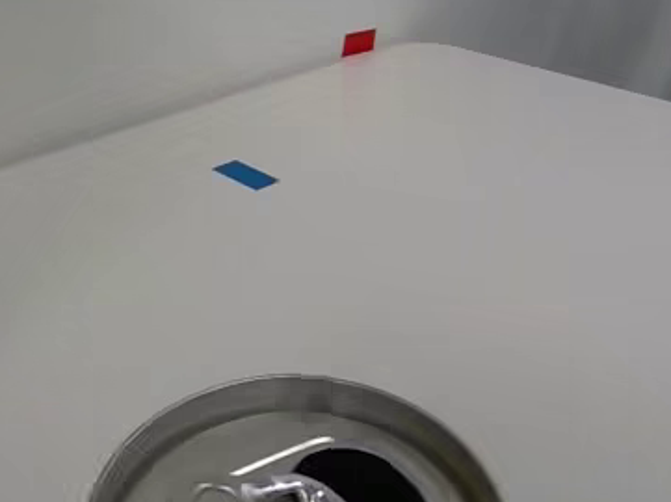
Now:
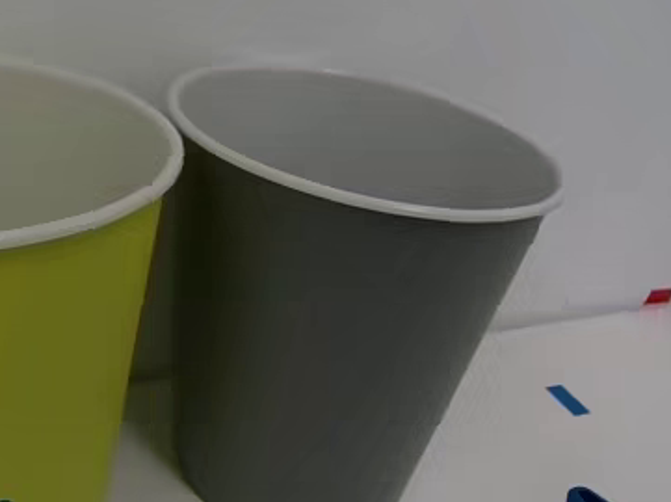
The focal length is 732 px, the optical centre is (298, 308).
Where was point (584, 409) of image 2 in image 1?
[270, 181]
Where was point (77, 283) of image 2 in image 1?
out of view
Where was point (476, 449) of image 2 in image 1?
[98, 274]
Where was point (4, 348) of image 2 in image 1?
out of view
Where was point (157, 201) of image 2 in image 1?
out of view
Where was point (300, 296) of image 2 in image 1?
out of view
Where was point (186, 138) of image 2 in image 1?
out of view
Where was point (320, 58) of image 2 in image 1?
out of view
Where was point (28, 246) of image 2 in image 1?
out of view
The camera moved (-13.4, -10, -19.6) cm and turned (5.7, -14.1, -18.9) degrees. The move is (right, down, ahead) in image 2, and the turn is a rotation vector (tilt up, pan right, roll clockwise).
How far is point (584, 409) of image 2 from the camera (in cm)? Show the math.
Match in image 1: (270, 181)
Lens distortion: small
With the camera's turn undone = (270, 181) rotated by (-5.7, 14.1, 18.9) degrees = (480, 279)
Parallax in y = 279 - 409 = -130 px
Pixels from centre = 279 - 308 = -29 px
Depth = (focal length * move down - pixels from centre * move ahead) / parallax = (732 * (-10) - (-29) * (-19.6)) / (-130) = (-7320 - 568.4) / (-130) = -7888.4 / (-130) = 60.7 cm
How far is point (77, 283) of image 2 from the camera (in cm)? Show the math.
Match in image 1: out of view, so can't triangulate
Depth ~ 24.3 cm
